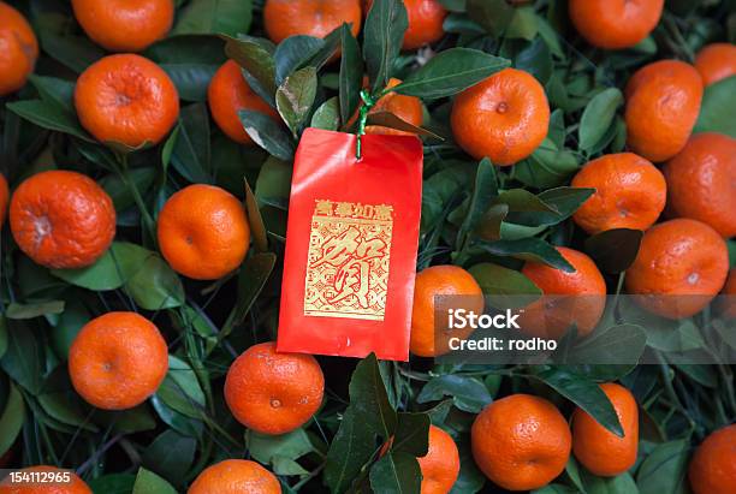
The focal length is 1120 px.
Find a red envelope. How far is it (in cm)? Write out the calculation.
Location: (351, 247)
Edges: (339, 355), (363, 136)
Apparent size = √((363 − 339)² + (355 − 136)²) = 220 px
Actual size ≈ 10.9 cm
Depth = focal length × actual size ÷ apparent size = 1120 × 10.9 ÷ 220 = 55.5 cm
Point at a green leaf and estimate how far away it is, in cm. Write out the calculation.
Location: (450, 73)
Edges: (392, 90), (508, 60)
Apparent size = √((508 − 392)² + (90 − 60)²) = 120 px
Actual size ≈ 6.0 cm
Depth = focal length × actual size ÷ apparent size = 1120 × 6.0 ÷ 120 = 56.0 cm
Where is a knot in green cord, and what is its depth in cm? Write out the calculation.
Location: (363, 120)
Edges: (356, 158), (367, 90)
Apparent size = √((367 − 356)² + (158 − 90)²) = 69 px
Actual size ≈ 3.4 cm
Depth = focal length × actual size ÷ apparent size = 1120 × 3.4 ÷ 69 = 55.2 cm
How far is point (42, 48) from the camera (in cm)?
65.0
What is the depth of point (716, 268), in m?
0.60
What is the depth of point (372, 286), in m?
0.55
